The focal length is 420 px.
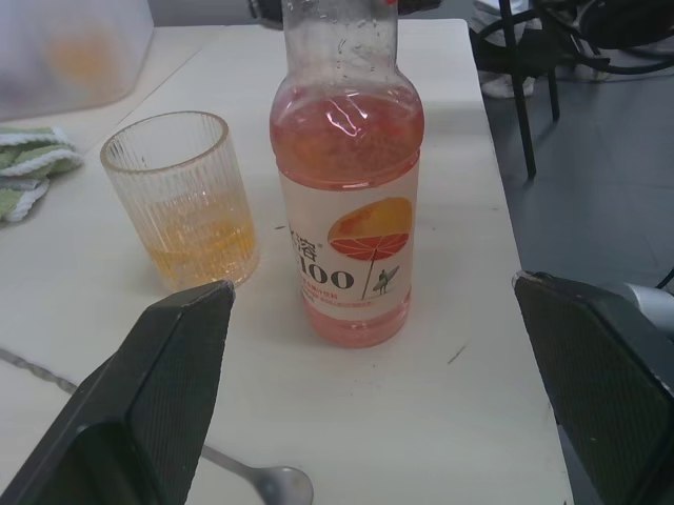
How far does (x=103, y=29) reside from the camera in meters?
0.432

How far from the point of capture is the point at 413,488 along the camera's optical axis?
17.4cm

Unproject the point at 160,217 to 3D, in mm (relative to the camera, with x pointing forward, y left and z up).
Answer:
(219, 93, 17)

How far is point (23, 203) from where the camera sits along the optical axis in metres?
0.332

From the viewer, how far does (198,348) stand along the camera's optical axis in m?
0.078

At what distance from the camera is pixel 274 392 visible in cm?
21.4

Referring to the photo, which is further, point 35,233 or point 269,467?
point 35,233

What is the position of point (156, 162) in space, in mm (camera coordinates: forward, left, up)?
(241, 105, 51)

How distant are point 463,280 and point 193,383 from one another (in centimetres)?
21.0

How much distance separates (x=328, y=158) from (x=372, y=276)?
0.063m

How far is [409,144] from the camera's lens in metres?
0.162

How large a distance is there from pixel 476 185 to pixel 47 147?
35.5cm

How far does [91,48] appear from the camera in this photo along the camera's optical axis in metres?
0.432

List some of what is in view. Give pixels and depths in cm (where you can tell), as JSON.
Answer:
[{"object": "juice", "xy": [348, 130], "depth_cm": 15.4}, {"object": "glass", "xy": [186, 197]}]

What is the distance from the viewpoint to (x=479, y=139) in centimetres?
37.6

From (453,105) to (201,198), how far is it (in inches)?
12.04

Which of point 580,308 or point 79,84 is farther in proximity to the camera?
point 79,84

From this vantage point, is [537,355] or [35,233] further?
[35,233]
